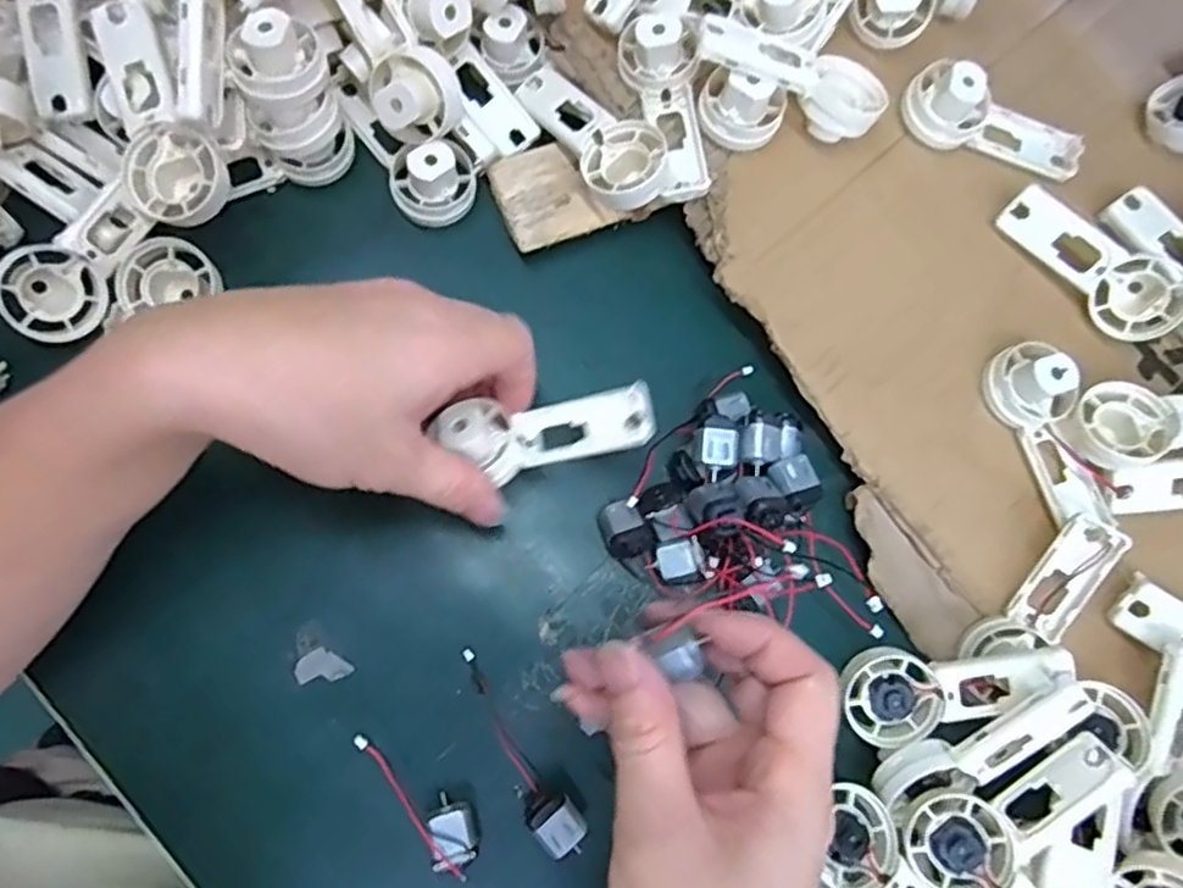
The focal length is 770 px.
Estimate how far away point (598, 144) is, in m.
0.352
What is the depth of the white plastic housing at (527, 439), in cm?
32.2
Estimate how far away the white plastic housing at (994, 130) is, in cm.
37.9
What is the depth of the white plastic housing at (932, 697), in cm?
32.5
